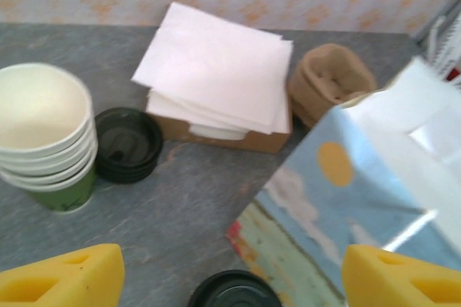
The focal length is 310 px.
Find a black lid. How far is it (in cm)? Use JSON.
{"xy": [234, 301], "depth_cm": 25.3}
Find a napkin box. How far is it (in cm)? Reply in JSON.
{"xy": [176, 129], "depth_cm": 43.5}
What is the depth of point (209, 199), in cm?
42.5
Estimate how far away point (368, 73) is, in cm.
47.4
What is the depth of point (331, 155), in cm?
20.0
